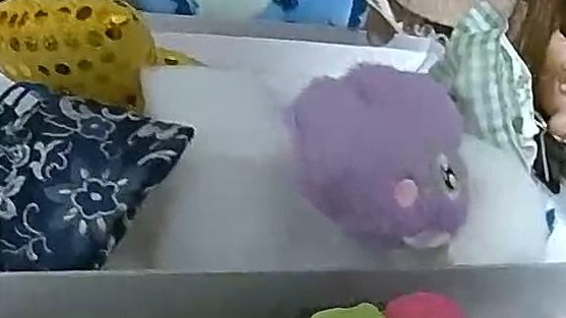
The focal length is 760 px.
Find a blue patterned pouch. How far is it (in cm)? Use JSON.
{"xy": [64, 179], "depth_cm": 21.8}
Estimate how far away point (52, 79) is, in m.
0.264
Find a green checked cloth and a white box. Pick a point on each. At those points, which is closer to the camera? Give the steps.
Green checked cloth: at (486, 72), depth: about 32.0 cm
White box: at (145, 301), depth: about 21.8 cm
Depths: 21.8 < 32.0
Closer to the camera: white box
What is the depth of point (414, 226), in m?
0.248
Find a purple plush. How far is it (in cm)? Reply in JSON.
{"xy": [379, 159], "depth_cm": 24.7}
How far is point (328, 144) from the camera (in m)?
0.245
